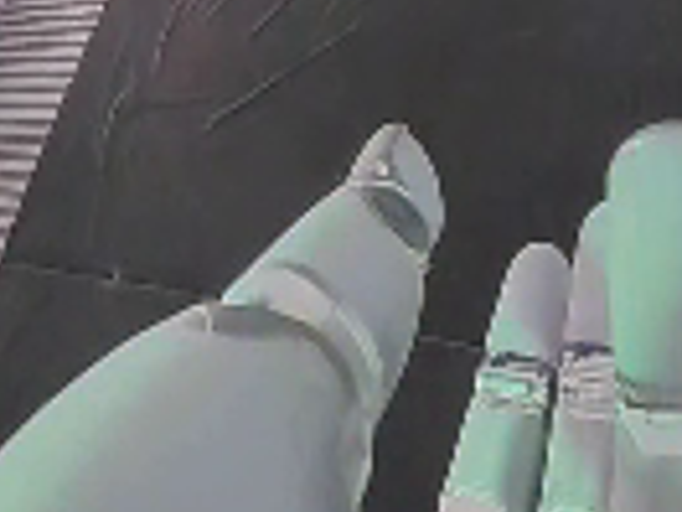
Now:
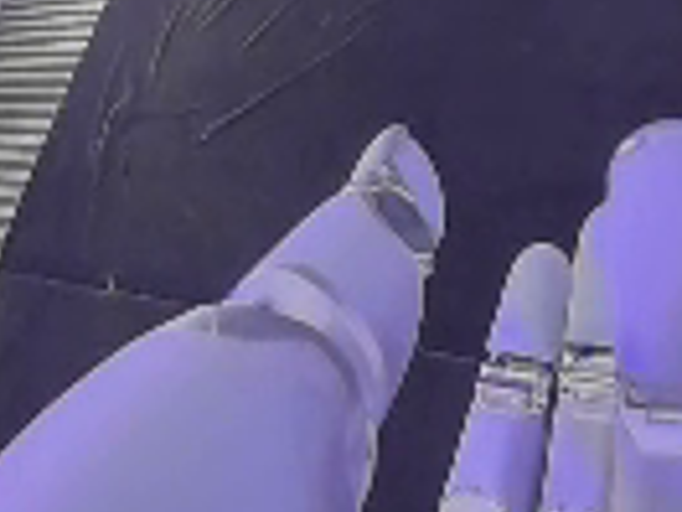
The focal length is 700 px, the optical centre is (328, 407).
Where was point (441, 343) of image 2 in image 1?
[443, 331]
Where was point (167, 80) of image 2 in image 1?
[172, 69]
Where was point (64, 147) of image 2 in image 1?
[69, 137]
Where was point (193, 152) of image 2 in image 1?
[198, 142]
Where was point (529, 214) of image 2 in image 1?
[531, 205]
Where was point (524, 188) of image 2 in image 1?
[526, 178]
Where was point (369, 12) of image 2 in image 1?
[373, 0]
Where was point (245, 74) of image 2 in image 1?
[249, 63]
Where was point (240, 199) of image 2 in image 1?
[244, 188]
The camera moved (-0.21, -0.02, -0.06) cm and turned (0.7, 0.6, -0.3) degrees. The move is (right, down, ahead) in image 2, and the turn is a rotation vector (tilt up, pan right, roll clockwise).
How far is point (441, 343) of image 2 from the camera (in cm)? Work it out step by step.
Match in image 1: (443, 331)
Lens distortion: too large to triangulate
Estimated depth ~ 78.2 cm
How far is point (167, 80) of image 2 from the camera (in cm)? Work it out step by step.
Match in image 1: (172, 69)
Lens distortion: too large to triangulate
Estimated depth ~ 109.8 cm
